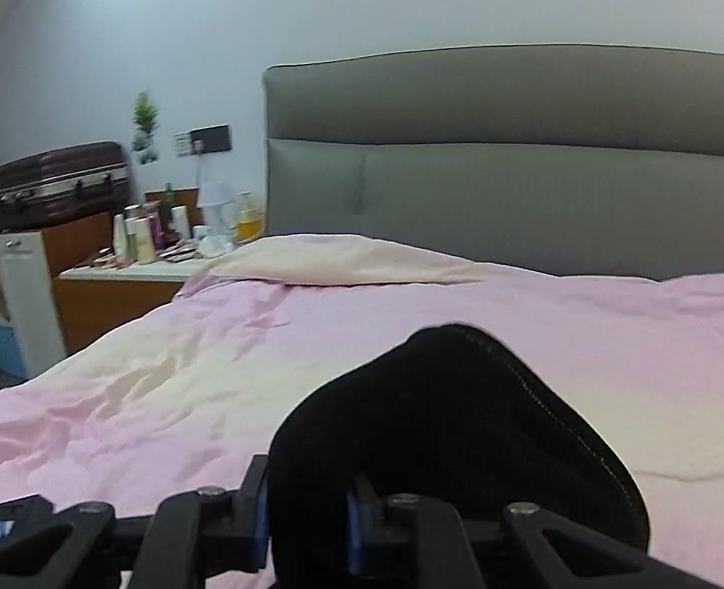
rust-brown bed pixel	rust-brown bed not found
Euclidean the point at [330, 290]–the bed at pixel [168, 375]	0.375 metres
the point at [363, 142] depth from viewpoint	1.400 metres
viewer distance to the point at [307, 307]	0.926 metres
